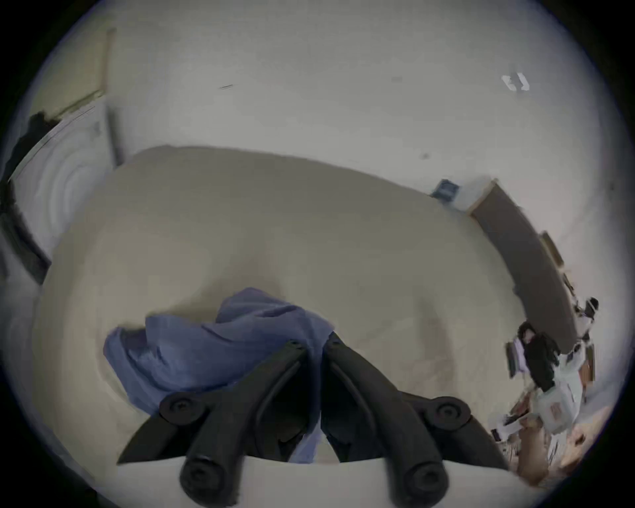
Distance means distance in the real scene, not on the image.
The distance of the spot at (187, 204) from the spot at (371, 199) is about 62.5 cm.
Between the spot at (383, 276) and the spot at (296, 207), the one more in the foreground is the spot at (383, 276).
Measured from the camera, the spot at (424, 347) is 36.4 cm away.
